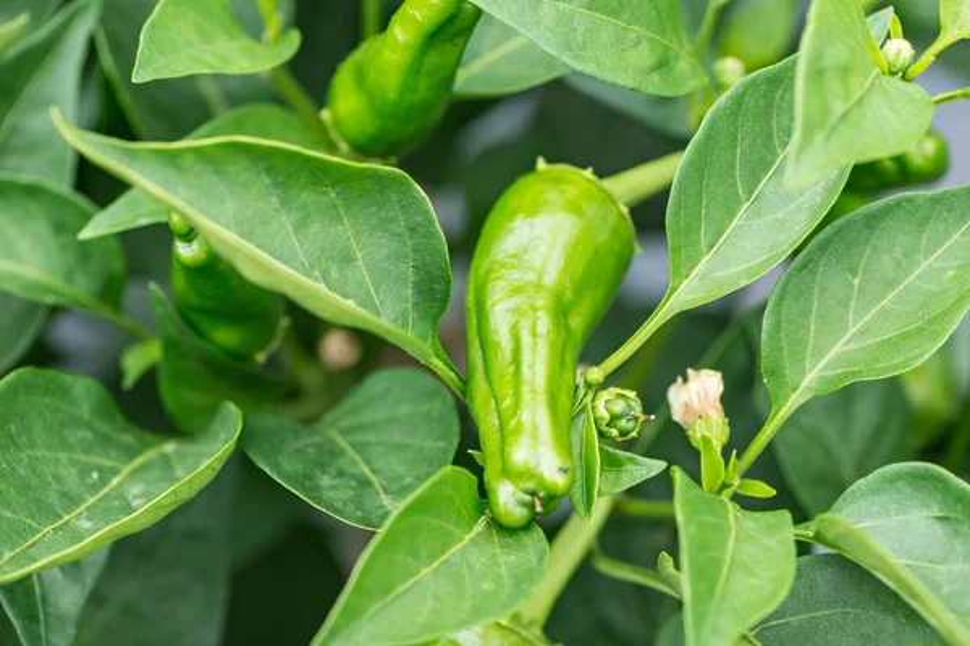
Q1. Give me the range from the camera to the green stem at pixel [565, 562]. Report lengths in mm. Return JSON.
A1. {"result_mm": 380}

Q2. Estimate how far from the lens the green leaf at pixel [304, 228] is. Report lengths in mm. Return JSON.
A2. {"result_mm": 320}

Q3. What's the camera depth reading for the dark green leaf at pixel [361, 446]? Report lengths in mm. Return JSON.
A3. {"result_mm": 367}

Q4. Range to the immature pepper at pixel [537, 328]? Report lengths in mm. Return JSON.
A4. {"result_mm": 339}

